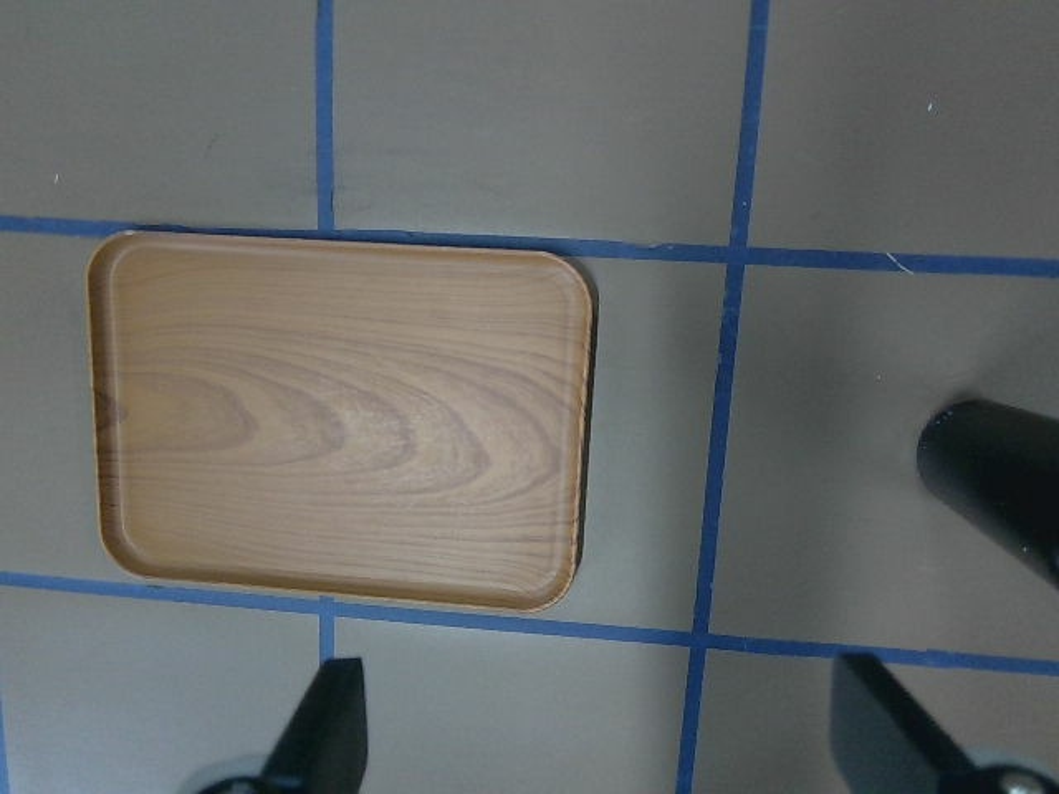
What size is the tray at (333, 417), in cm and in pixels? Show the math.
Physical size ≈ 31.7 cm
Edges: (96, 408), (585, 434)
Size in the image = sqrt((585 - 96)^2 + (434 - 408)^2) = 490 px
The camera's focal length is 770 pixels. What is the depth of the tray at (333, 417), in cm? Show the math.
Depth = focal length * physical size / size in the image = 770 * 31.7 / 490 = 49.8 cm
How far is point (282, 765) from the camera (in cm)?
11.3
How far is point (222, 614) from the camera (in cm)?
52.0
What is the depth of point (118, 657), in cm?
53.4
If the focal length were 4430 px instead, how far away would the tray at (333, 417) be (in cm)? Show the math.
Depth = focal length * physical size / size in the image = 4430 * 31.7 / 490 = 286.6 cm
